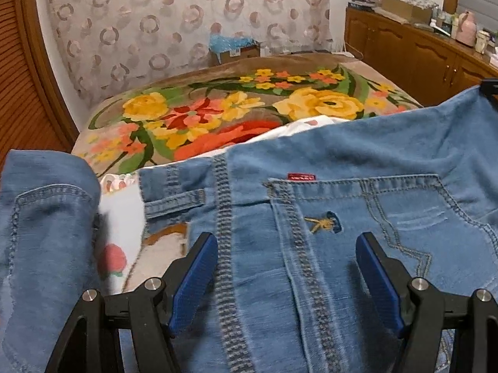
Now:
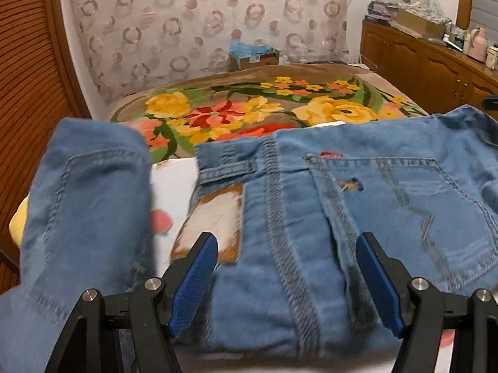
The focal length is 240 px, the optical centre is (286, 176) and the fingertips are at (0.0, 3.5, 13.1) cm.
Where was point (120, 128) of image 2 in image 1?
[62, 158]
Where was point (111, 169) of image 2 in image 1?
[53, 208]
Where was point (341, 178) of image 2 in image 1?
[312, 214]
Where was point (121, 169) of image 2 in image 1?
[61, 208]
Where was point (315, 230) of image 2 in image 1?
[273, 294]
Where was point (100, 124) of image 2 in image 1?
[42, 156]
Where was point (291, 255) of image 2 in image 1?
[240, 331]
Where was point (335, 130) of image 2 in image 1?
[307, 140]
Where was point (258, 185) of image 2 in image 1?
[206, 225]
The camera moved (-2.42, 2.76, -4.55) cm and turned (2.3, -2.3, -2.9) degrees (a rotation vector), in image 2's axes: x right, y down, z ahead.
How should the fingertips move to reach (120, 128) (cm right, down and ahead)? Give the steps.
Match in image 1: (62, 158)
Lens distortion: too large to triangulate
Depth by eye ≈ 18.5 cm
Right of the camera ≈ -15.9 cm
Down from the camera ≈ -4.6 cm
From the fingertips = (right, down, depth) - fingertips = (-15.9, -4.6, 18.5) - (0.0, 3.5, 13.1) = (-15.9, -8.1, 5.4) cm
Would the fingertips close on that exact spot? no
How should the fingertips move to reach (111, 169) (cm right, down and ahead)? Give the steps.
Match in image 1: (53, 208)
Lens distortion: too large to triangulate
Depth by eye ≈ 15.8 cm
Right of the camera ≈ -14.4 cm
Down from the camera ≈ -0.6 cm
From the fingertips = (right, down, depth) - fingertips = (-14.4, -0.6, 15.8) - (0.0, 3.5, 13.1) = (-14.4, -4.1, 2.7) cm
Would the fingertips close on that exact spot? no
